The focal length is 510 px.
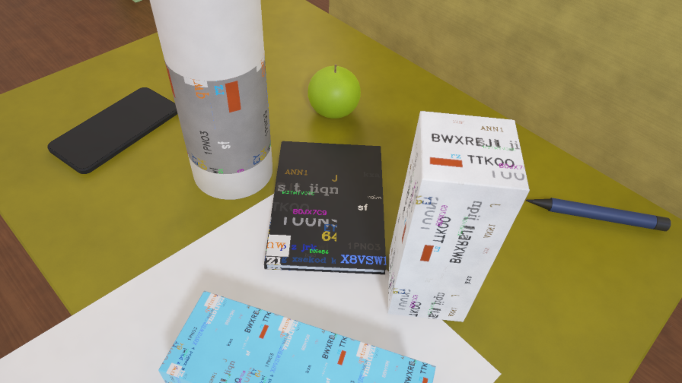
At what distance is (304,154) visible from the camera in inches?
22.81

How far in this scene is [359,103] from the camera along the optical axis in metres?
0.66

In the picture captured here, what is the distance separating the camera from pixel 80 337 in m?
0.43

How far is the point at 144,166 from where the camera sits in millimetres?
568

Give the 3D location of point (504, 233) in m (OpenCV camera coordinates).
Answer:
(0.116, 0.030, 0.359)

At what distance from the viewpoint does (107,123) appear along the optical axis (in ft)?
1.96

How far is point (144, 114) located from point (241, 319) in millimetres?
342

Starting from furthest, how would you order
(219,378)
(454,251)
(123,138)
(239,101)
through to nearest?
(123,138)
(239,101)
(454,251)
(219,378)

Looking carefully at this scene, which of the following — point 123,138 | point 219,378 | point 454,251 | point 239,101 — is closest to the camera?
point 219,378

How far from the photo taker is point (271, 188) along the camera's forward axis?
55.6cm

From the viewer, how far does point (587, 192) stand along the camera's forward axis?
0.58 metres

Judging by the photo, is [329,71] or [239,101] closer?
[239,101]

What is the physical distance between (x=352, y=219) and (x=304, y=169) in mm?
87

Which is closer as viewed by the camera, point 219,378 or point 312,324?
point 219,378

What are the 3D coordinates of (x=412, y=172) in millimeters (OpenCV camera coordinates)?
(54, -15, 383)

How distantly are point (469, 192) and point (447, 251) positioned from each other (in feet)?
0.22

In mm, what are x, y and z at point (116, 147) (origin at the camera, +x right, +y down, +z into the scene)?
(-254, -50, 573)

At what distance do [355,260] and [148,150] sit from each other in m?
0.28

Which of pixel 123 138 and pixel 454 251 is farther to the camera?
pixel 123 138

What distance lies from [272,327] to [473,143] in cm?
19.8

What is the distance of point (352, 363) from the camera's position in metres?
0.36

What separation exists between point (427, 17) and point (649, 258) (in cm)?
50.9

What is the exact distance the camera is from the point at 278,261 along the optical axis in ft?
1.58
